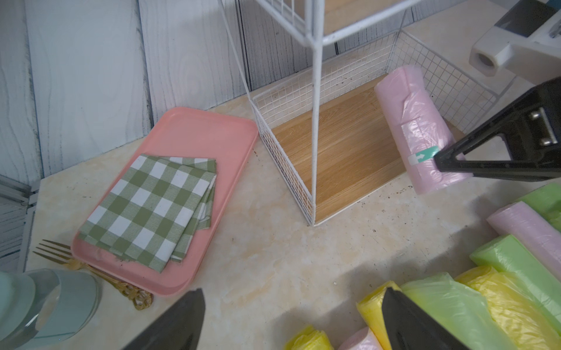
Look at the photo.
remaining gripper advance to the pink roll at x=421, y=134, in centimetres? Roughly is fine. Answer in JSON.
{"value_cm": 14}
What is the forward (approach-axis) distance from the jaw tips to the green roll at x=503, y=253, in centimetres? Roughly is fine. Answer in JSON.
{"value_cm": 10}
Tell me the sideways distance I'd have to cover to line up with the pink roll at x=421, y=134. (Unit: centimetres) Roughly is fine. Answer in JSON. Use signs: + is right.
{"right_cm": 14}
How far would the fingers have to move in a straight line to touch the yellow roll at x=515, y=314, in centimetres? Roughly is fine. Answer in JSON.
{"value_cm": 25}
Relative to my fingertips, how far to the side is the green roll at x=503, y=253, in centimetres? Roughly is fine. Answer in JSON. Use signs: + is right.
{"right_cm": 24}
